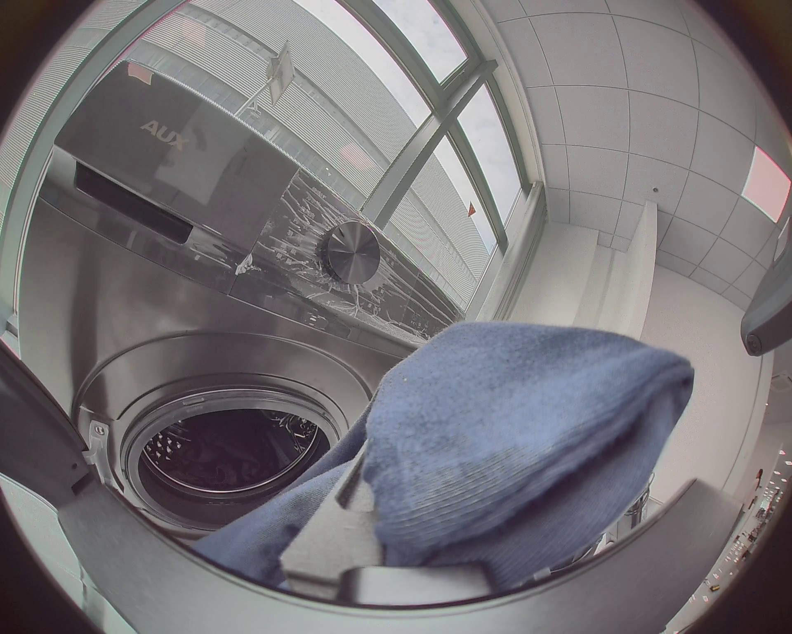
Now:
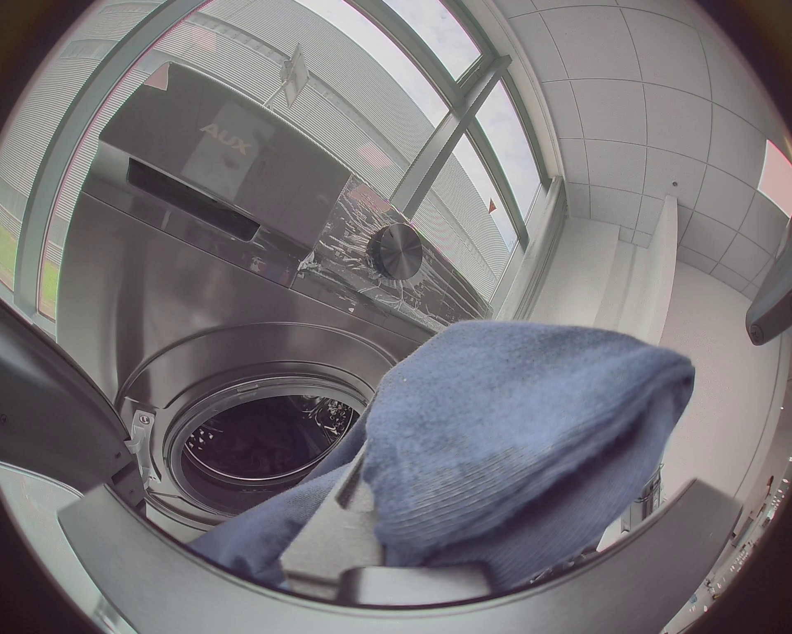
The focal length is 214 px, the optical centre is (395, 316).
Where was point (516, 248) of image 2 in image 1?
[495, 252]
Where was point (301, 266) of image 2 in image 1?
[239, 270]
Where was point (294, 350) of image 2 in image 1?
[240, 361]
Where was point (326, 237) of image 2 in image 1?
[266, 237]
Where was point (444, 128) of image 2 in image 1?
[425, 130]
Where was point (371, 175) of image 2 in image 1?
[349, 175]
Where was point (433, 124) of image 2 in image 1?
[416, 125]
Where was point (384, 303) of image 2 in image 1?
[338, 310]
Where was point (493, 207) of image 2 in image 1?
[473, 210]
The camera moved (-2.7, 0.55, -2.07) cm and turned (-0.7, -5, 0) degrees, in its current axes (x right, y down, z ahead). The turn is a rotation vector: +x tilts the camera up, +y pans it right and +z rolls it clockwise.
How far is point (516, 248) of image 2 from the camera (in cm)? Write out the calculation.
Match in image 1: (495, 252)
Lens distortion: too large to triangulate
Depth by eye ≈ 196.4 cm
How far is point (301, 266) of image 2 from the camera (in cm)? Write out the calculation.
Match in image 1: (239, 270)
Lens distortion: too large to triangulate
Depth by eye ≈ 17.0 cm
